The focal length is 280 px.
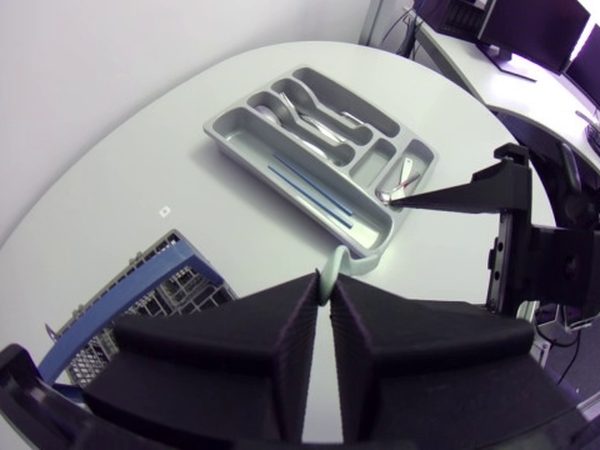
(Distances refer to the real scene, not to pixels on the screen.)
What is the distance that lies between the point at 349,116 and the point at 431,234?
296mm

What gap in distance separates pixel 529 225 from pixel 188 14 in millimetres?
680

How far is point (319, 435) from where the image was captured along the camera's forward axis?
11.96 inches

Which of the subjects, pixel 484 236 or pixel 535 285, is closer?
pixel 535 285

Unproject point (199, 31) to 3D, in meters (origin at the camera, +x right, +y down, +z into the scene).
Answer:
(-0.246, -0.438, 0.516)

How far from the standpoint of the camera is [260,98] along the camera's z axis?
503mm

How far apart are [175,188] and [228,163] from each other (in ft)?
0.339

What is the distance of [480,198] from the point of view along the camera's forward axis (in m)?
0.141

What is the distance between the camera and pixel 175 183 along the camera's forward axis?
0.455 meters

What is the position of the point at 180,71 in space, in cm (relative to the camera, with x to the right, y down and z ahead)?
(-29.5, -35.7, 56.5)

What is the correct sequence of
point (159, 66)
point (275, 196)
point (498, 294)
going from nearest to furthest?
point (498, 294)
point (275, 196)
point (159, 66)

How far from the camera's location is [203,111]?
1.755ft

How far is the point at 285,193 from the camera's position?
16.18 inches

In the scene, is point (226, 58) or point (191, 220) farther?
point (226, 58)

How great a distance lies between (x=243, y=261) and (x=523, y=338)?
0.393 metres

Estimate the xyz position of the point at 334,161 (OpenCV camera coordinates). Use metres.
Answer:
(0.061, -0.113, 0.498)

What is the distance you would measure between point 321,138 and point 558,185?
1019mm

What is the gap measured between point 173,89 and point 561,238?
2.348 feet

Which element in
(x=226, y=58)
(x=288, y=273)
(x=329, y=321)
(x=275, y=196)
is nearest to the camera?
(x=329, y=321)

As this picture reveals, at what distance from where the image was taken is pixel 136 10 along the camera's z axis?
0.353m

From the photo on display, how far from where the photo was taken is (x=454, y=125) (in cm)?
61.0

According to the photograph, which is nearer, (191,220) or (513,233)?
(513,233)

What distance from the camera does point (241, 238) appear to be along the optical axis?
42.4cm
